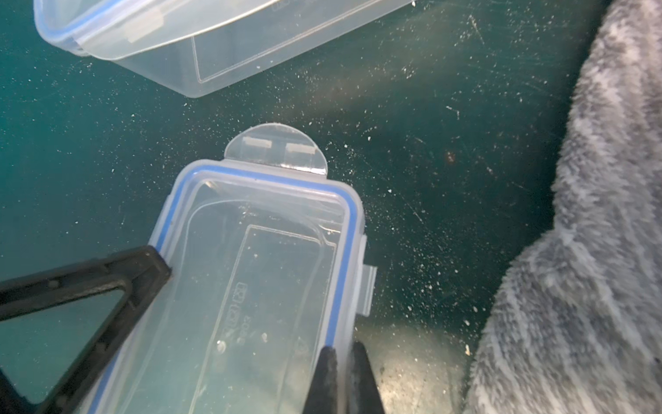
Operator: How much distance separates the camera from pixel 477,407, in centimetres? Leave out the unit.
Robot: 13
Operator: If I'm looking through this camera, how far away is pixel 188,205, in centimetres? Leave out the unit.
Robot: 13
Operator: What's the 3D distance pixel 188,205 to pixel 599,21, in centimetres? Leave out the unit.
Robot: 21
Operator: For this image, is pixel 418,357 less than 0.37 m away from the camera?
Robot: Yes
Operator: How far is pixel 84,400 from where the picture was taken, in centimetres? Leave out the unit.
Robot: 11
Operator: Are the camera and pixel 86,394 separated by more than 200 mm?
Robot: No
